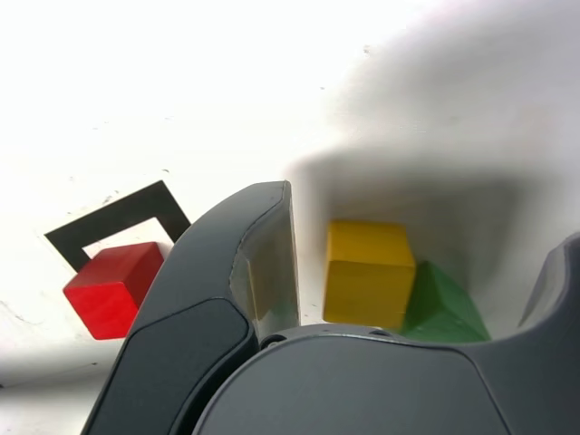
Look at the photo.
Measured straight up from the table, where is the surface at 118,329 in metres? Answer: 0.04 metres
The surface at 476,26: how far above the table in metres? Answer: 0.00 metres
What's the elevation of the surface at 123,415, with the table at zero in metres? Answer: 0.15 metres
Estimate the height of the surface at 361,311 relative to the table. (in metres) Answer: 0.04 metres
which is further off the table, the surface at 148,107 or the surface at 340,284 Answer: the surface at 340,284
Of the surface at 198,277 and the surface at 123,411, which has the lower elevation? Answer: the surface at 198,277
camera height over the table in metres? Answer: 0.18 metres
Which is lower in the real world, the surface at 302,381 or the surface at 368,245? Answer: the surface at 368,245
